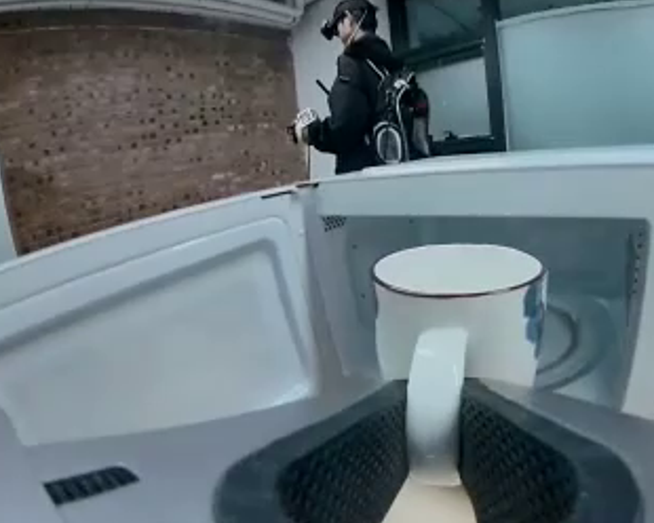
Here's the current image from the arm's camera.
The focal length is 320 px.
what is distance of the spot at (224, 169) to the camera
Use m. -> 2.92 meters.
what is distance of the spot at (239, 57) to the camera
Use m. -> 2.78 meters.
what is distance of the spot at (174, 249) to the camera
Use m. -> 0.27 meters.
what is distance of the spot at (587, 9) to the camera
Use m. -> 1.31 meters.
